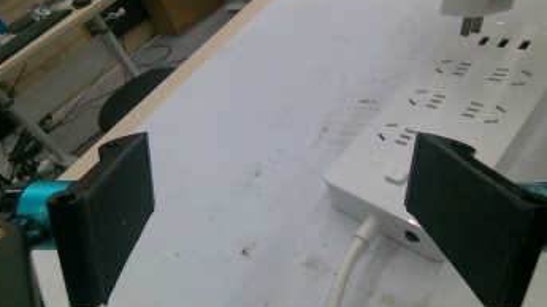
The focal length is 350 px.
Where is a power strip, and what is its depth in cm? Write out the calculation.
Position in the image: (479, 97)
Edge pixels: (409, 84), (514, 159)
Size in pixels = sqrt((514 - 409)^2 + (159 - 84)^2) = 129 px
True size ≈ 9.0 cm
Distance from the camera = focal length * true size / size in pixels = 350 * 9.0 / 129 = 24.4 cm
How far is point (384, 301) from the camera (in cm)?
20.0
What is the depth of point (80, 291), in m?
0.071
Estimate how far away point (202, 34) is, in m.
2.528
